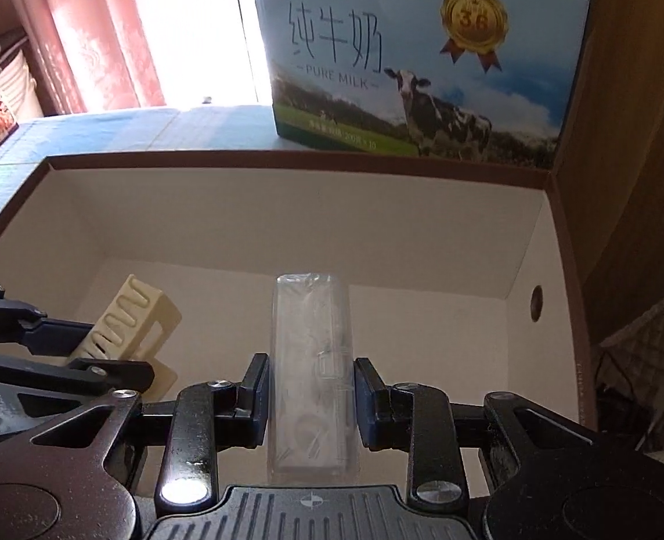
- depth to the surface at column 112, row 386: 15.9 centimetres
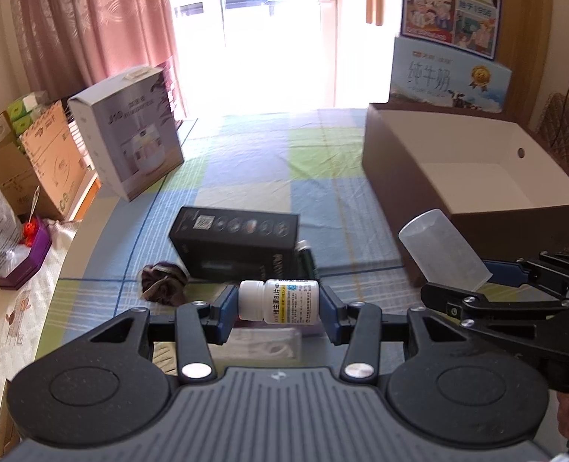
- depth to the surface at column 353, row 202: 39.3 centimetres
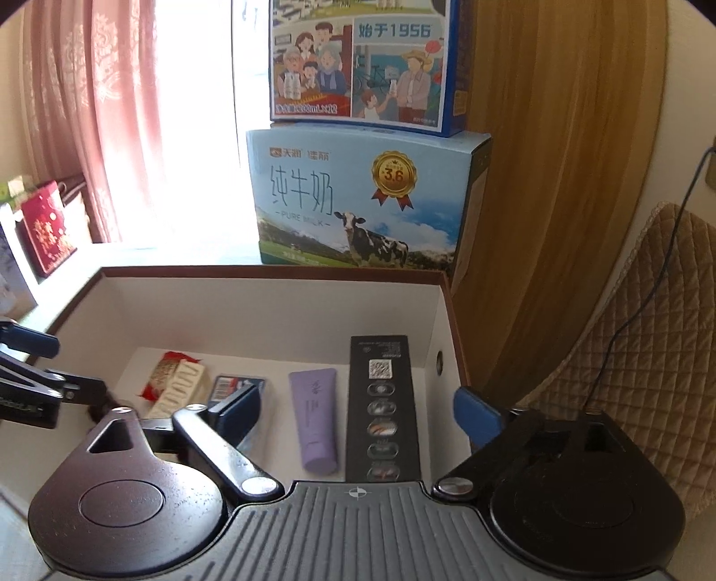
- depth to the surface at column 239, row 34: 102.3 centimetres
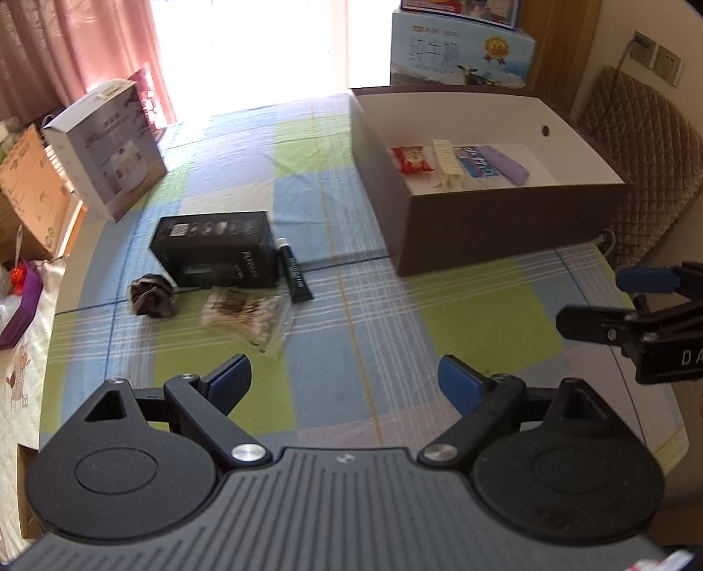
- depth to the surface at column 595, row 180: 36.8 centimetres
